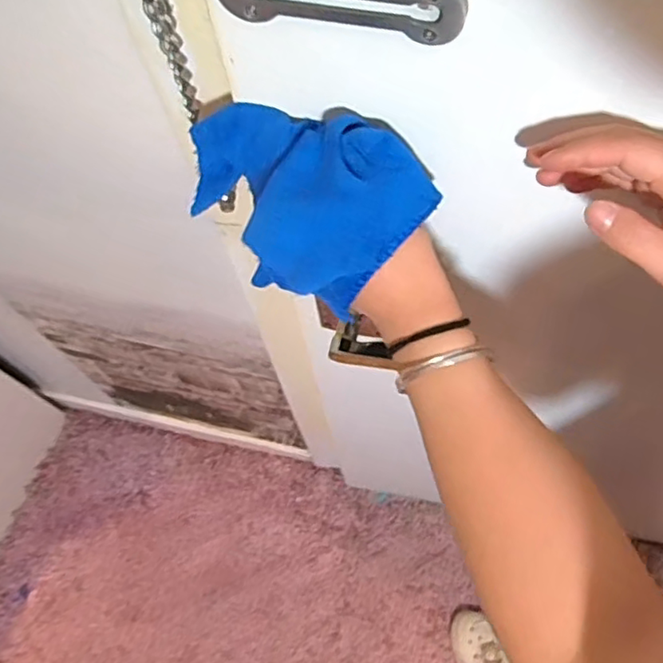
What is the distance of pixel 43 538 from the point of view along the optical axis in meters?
1.363

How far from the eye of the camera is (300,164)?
0.338 meters

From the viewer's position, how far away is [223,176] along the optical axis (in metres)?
0.411

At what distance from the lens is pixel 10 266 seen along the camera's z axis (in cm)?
86.1

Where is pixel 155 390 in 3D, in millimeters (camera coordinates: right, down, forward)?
(-322, 104, 1227)

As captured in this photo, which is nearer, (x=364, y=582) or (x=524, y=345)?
(x=524, y=345)

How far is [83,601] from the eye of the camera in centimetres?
131.1

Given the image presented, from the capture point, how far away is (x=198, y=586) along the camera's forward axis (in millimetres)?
1298

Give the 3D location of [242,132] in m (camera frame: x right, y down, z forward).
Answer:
(-0.055, -0.128, 0.388)

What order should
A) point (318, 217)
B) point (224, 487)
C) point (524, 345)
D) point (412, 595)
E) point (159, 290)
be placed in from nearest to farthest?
1. point (318, 217)
2. point (524, 345)
3. point (159, 290)
4. point (412, 595)
5. point (224, 487)

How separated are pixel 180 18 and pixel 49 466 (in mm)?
1253

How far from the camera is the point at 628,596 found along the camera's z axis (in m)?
0.269

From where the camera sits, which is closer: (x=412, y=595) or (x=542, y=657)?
(x=542, y=657)

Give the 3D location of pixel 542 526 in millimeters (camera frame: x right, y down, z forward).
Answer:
(103, 92, 287)

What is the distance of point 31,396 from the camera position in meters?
1.399

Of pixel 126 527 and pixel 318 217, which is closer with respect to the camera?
pixel 318 217

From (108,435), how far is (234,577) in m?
0.418

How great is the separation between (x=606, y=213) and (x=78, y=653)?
4.362 feet

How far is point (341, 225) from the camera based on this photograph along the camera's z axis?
315 mm

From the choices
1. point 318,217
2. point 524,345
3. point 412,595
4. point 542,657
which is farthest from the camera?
point 412,595

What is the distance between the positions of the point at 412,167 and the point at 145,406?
1.096 meters

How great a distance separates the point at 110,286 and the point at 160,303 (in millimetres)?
64

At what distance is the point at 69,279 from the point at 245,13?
0.611 m
